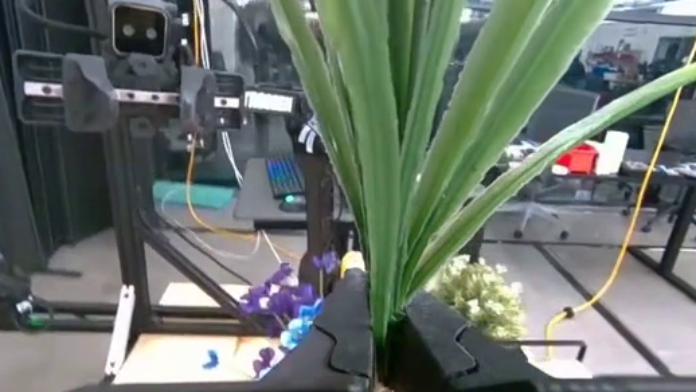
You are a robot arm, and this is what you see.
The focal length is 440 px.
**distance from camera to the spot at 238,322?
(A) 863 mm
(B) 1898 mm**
(A)

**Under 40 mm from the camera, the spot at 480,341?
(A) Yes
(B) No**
(B)

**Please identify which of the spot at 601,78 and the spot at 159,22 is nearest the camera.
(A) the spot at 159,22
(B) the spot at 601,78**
(A)

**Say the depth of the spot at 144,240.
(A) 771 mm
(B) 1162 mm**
(A)

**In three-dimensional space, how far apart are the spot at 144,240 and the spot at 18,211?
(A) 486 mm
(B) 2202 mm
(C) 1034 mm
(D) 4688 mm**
(B)

